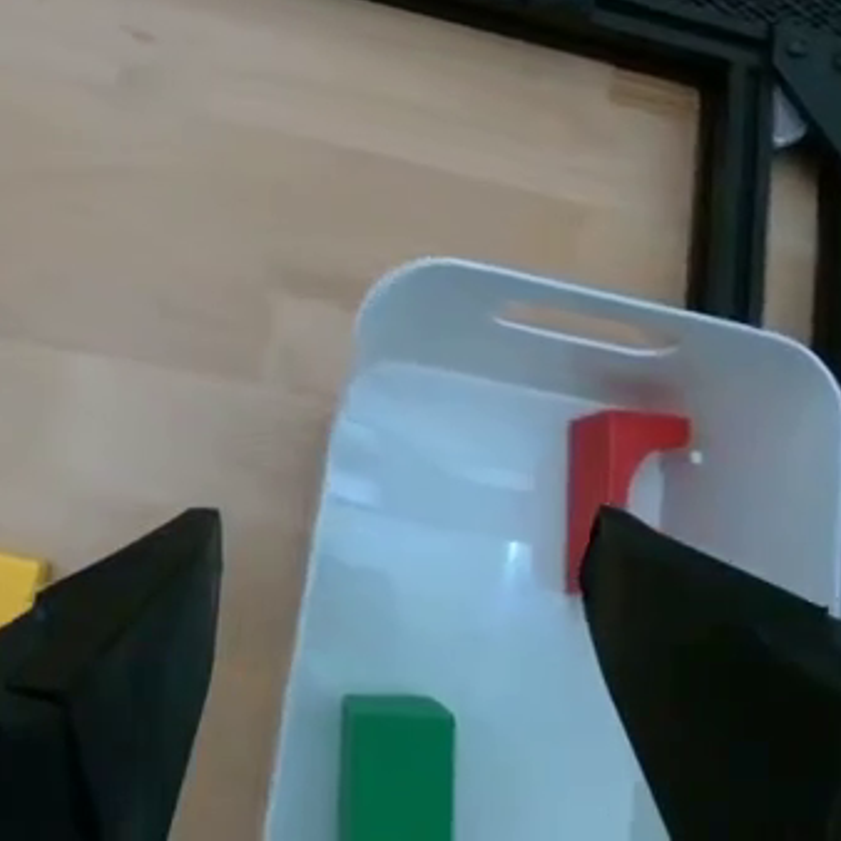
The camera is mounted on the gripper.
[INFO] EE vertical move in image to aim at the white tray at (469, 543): Down.
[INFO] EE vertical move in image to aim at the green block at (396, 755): Down.
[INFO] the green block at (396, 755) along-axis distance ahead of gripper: 84mm.
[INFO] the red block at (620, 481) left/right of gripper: Right.
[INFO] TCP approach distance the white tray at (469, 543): 146mm.
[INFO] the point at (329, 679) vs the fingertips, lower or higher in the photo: Lower.
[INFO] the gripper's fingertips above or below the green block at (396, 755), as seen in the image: Above.
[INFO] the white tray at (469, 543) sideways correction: Right: 35mm.
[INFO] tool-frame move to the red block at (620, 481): Right: 81mm / down: 61mm / forward: 137mm.
